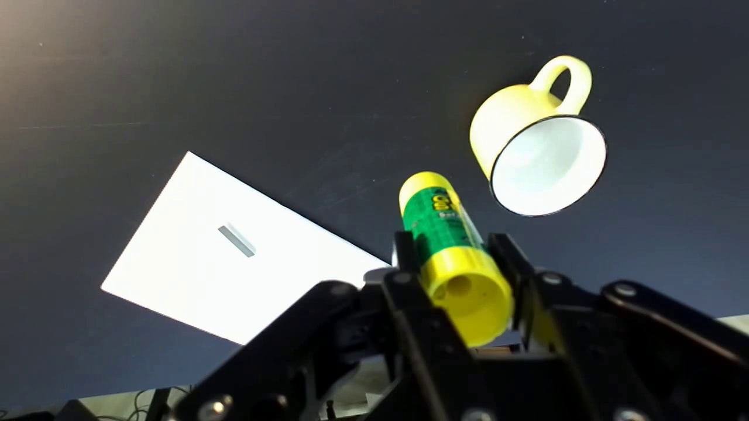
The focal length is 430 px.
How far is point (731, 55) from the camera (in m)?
0.40
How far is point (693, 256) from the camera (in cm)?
56.0
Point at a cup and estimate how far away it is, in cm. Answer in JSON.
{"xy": [539, 147], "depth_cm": 41.8}
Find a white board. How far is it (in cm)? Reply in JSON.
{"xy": [183, 272], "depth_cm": 48.5}
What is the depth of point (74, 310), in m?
0.51
